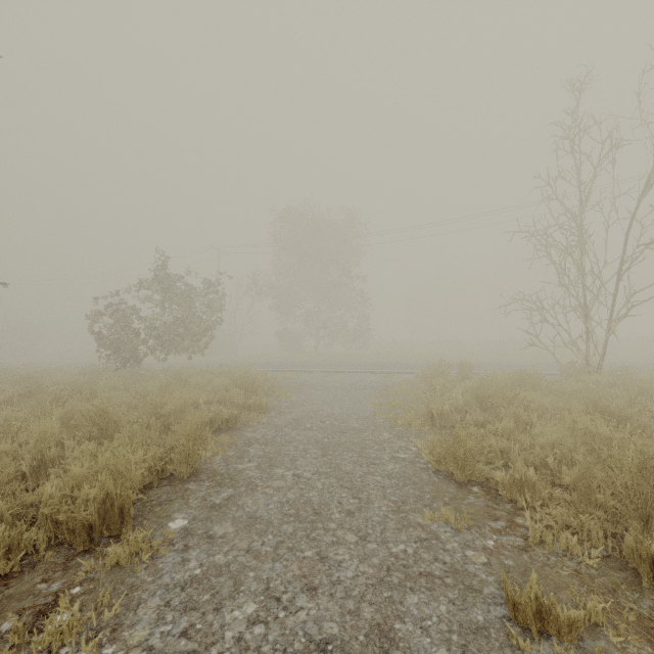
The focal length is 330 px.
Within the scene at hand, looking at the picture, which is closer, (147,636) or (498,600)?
(147,636)

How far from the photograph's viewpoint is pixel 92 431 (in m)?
5.03

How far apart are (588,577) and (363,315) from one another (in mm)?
30110

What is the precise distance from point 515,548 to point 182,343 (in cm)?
1551

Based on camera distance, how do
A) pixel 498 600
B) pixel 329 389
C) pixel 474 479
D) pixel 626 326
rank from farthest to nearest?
1. pixel 626 326
2. pixel 329 389
3. pixel 474 479
4. pixel 498 600

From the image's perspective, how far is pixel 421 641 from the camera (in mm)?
1739

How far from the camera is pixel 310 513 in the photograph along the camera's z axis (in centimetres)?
308

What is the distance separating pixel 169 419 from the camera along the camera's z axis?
5934mm

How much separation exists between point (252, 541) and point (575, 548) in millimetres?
2462

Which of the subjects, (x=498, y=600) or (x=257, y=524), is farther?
(x=257, y=524)

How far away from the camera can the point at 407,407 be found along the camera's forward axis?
734 cm

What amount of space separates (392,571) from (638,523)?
1946 mm

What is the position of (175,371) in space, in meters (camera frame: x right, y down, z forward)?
(-6.37, 1.86, 13.72)

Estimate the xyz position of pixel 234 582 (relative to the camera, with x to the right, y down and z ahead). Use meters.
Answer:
(-0.62, 1.72, 2.20)

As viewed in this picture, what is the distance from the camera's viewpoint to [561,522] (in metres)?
2.75

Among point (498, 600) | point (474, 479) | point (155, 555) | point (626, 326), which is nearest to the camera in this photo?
point (498, 600)

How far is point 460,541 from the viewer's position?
2.60 metres

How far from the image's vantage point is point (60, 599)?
2033 millimetres

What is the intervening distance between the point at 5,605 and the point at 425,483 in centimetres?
351

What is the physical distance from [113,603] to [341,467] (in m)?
2.64

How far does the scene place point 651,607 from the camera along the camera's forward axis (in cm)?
192

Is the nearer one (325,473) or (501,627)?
(501,627)

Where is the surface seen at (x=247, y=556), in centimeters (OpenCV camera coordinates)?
(-60, 173, 247)
